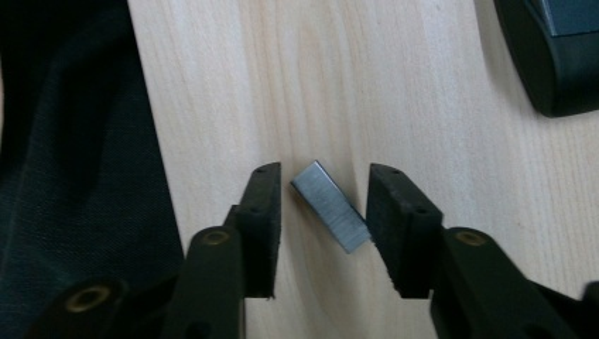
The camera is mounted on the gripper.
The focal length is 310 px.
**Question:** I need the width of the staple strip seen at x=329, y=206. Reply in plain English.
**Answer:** About 0.01 m.

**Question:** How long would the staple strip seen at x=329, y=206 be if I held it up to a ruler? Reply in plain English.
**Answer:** 0.03 m end to end.

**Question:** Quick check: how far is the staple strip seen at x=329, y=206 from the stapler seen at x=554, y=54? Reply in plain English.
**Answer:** approx 0.09 m

